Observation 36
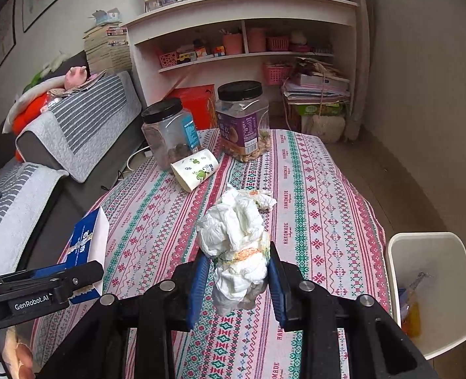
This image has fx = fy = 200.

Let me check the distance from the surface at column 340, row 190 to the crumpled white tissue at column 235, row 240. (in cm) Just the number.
32.3
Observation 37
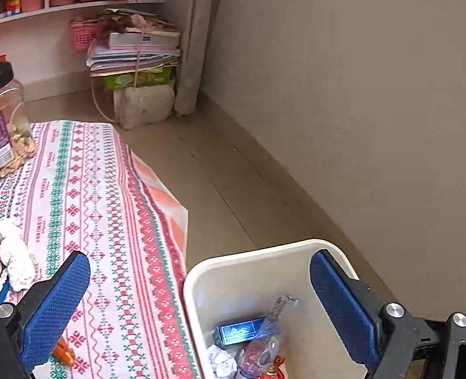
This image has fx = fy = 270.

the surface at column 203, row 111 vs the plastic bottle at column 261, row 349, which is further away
surface at column 203, row 111
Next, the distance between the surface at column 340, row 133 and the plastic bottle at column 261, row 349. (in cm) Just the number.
47.6
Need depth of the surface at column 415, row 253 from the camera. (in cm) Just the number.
46.1
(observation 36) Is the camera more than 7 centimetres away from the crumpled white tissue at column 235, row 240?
Yes
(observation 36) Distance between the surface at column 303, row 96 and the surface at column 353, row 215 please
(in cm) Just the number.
70.6
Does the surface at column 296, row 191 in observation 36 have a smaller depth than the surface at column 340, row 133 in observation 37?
Yes
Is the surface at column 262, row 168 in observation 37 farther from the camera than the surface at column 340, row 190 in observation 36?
Yes
